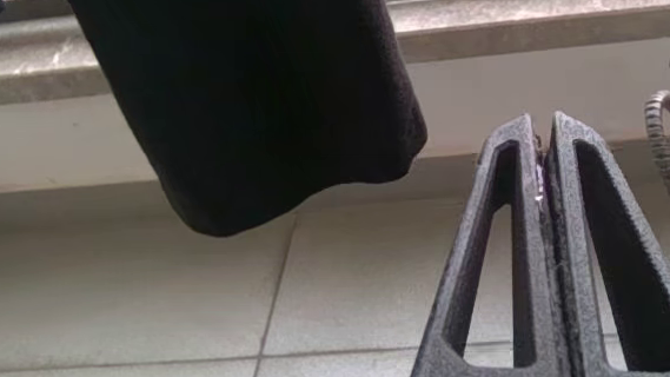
So which is further, the spot at pixel column 65, row 193 or the spot at pixel column 383, row 262?
1: the spot at pixel column 65, row 193 2: the spot at pixel column 383, row 262
-> 1
please estimate depth for the spot at pixel column 178, row 251
1: 814 cm 2: 114 cm 3: 220 cm 4: 423 cm
-> 2
closer one? the spot at pixel column 472, row 101 / the spot at pixel column 55, row 321
1: the spot at pixel column 472, row 101 2: the spot at pixel column 55, row 321
-> 1
Depth to the spot at pixel column 72, row 98, please.
1: 105 cm 2: 166 cm
-> 1
Taking 56 cm as the threshold, is the spot at pixel column 191, row 362 beyond it from the camera?
1: Yes 2: No
-> 1
How far do you reckon the spot at pixel column 55, row 321 is from the spot at pixel column 383, row 262?
1: 85 cm 2: 162 cm 3: 45 cm 4: 24 cm
-> 3
